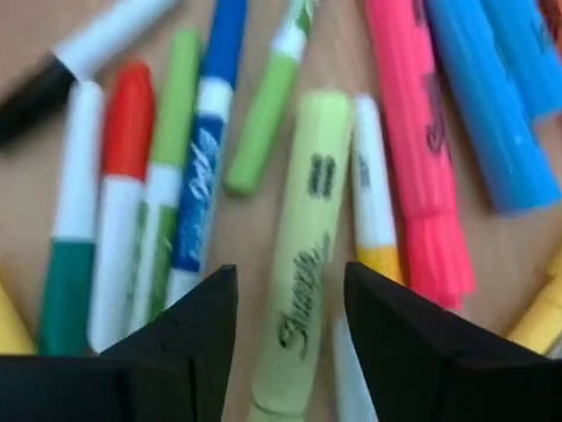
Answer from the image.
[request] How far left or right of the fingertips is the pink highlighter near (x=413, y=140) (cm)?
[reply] Roughly 4.1 cm to the right.
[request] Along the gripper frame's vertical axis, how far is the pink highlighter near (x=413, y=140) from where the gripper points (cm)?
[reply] The TCP, moving up or down in the end effector's frame to center on the pink highlighter near (x=413, y=140), needs to go 3.5 cm up.
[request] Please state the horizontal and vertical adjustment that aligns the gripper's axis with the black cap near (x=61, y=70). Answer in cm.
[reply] To center the black cap near (x=61, y=70) on the tool axis, the gripper moves 7.1 cm to the left and 5.6 cm up.
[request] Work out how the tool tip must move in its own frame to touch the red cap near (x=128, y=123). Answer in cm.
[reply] The TCP reaches the red cap near (x=128, y=123) after a tool-frame translation of 5.0 cm to the left, 4.0 cm up and 2.6 cm forward.
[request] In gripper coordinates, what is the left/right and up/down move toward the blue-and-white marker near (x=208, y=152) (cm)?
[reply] It's 2.4 cm to the left and 3.1 cm up in the gripper's frame.
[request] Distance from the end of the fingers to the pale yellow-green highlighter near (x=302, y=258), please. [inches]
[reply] About 0.3 in straight-line.
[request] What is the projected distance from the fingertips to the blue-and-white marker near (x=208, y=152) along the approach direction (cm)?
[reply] About 2.3 cm.
